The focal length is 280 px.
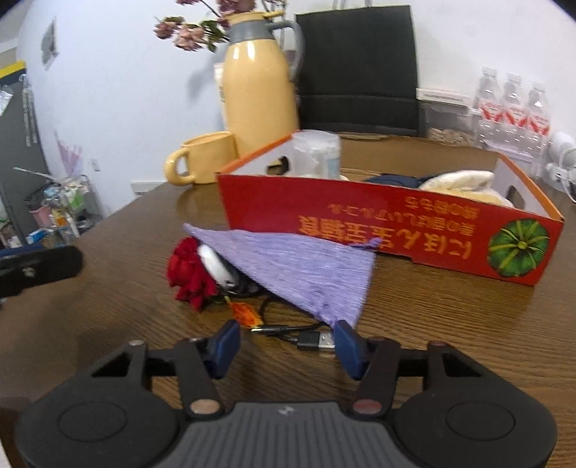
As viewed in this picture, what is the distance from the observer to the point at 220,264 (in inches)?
7.50

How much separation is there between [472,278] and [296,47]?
446 mm

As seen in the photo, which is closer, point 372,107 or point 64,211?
point 372,107

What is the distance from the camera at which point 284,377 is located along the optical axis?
0.147 m

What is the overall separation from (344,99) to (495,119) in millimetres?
327

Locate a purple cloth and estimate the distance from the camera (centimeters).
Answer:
(305, 267), 21.9 centimeters

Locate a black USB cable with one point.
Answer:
(309, 340)

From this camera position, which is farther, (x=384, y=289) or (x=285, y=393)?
(x=384, y=289)

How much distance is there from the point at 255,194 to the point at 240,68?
31.4cm

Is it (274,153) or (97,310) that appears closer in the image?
(97,310)

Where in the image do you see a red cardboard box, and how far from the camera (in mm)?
[391,230], 217 mm

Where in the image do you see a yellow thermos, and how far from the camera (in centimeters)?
[261, 89], 43.9 centimeters

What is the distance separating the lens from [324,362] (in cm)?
15.4

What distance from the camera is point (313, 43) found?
0.483 m

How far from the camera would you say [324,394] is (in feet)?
0.442

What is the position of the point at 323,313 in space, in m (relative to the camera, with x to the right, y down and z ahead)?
(0.022, 0.050, 0.169)

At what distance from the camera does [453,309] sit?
0.574ft

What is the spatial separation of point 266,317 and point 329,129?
1.566 feet

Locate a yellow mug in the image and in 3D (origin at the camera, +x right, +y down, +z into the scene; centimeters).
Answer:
[203, 158], at (-14.4, -13.3, 45.1)

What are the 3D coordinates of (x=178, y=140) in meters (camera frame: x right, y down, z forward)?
(-0.401, -0.352, 0.929)

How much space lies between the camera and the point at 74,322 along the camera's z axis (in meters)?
0.199

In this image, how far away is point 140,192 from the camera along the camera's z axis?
3.912 feet

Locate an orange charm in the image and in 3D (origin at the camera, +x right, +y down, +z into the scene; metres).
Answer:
[246,314], at (-0.029, 0.055, 0.185)
